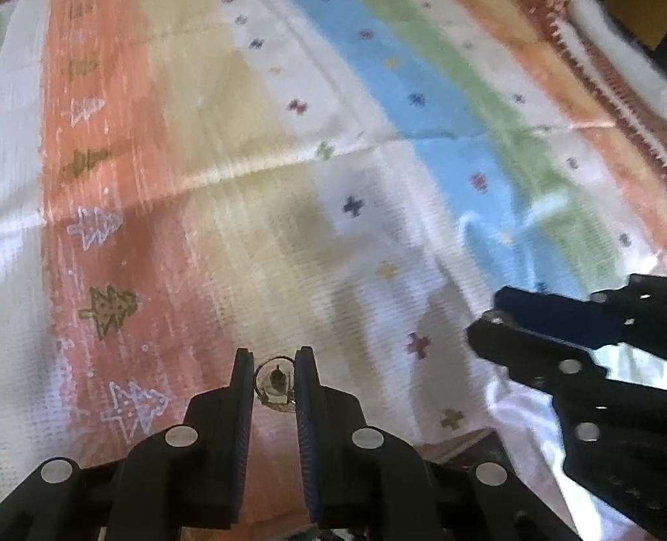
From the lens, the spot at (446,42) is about 49.4 cm away.
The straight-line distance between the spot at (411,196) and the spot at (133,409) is 26.3 cm.
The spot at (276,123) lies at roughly 33.1 cm from the camera.
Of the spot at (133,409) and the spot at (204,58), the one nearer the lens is the spot at (133,409).
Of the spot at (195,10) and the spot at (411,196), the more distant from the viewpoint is the spot at (195,10).
